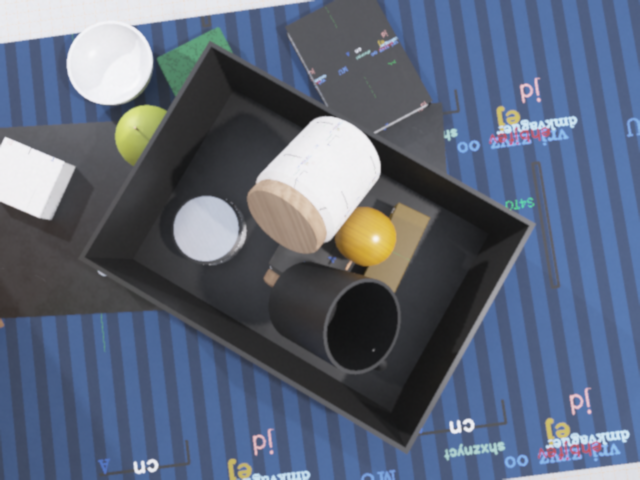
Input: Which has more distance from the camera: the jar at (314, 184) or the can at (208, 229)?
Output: the can
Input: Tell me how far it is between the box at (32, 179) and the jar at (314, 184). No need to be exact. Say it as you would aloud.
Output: thirty-nine centimetres
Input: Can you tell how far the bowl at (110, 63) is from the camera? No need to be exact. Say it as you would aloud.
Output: sixty centimetres
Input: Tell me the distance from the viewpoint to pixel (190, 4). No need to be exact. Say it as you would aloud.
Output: one hundred forty-five centimetres
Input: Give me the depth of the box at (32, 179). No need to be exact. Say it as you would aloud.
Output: fifty-seven centimetres
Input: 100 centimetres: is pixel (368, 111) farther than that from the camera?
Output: no
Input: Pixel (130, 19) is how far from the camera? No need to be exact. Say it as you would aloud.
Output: one hundred forty-five centimetres
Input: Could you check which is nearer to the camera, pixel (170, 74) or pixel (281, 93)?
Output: pixel (281, 93)
